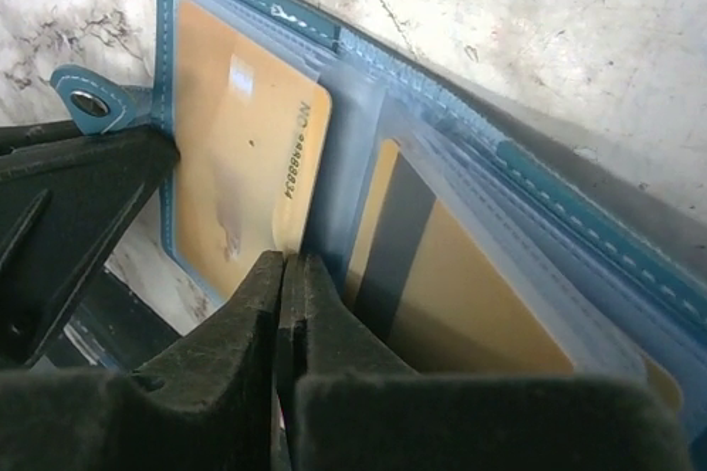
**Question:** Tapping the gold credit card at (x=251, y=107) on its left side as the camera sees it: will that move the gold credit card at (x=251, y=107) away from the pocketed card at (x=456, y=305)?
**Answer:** no

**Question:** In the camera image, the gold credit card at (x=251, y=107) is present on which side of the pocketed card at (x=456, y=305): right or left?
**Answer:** left

